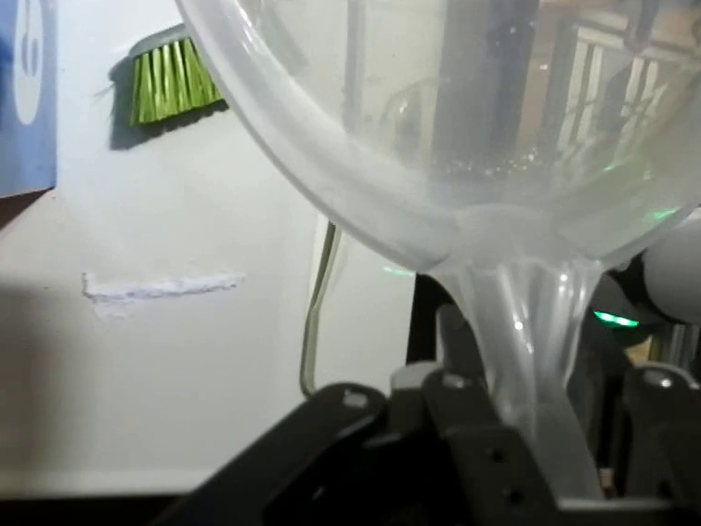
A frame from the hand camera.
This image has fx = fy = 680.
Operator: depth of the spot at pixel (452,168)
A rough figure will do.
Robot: About 18 cm.
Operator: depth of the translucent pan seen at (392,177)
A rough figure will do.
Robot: About 18 cm.
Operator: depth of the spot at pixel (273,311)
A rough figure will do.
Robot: About 59 cm.
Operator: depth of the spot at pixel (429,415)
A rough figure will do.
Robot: About 12 cm.
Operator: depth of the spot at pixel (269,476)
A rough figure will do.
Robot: About 10 cm.
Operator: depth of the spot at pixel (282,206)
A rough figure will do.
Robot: About 58 cm.
